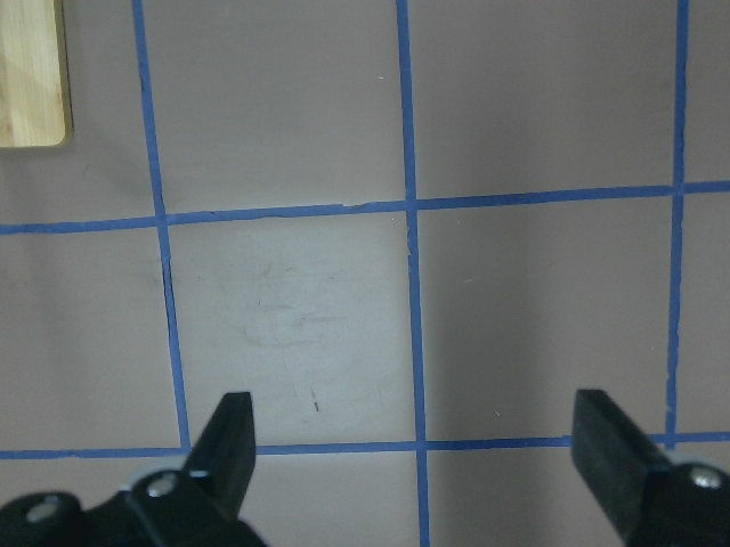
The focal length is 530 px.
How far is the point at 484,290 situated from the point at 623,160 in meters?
0.169

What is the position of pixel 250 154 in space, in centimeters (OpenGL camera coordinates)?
(-11.5, 10.8, -49.3)

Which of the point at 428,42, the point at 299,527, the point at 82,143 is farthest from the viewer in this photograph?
the point at 299,527

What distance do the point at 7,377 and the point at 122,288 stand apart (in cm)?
15.9

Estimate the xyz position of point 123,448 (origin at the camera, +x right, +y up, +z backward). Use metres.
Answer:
(-0.257, -0.182, -0.547)

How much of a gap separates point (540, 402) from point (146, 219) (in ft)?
1.366

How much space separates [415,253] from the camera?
0.499 metres

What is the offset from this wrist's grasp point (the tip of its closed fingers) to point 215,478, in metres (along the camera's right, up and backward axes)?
(-0.045, -0.005, 0.047)

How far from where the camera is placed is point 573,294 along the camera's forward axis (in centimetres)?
49.7

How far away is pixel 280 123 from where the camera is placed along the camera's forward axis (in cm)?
48.7

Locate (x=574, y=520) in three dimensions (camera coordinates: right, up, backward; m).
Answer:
(0.200, -0.249, -0.532)

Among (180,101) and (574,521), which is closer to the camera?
(180,101)

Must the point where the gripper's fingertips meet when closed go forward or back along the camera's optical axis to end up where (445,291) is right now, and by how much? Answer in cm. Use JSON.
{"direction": "forward", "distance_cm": 34.4}

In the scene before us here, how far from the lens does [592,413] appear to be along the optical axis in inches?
5.17

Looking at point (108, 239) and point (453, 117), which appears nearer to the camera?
point (453, 117)

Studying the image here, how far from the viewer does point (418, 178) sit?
0.488 metres

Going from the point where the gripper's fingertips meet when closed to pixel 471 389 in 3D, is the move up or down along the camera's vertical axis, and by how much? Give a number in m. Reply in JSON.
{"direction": "down", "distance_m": 0.075}

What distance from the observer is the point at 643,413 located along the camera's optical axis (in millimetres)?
510

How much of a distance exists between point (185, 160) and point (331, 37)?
17.5 centimetres

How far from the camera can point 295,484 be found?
54.3cm

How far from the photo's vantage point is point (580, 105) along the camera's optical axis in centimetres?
47.0

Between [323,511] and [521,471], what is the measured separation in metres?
0.204

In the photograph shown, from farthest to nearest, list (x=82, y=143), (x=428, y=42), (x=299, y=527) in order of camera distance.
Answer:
1. (x=299, y=527)
2. (x=82, y=143)
3. (x=428, y=42)

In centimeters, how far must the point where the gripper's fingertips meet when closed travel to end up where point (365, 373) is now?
36.6

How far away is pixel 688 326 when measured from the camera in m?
0.495

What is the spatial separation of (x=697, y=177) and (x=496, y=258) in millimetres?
190

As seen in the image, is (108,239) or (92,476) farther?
(92,476)
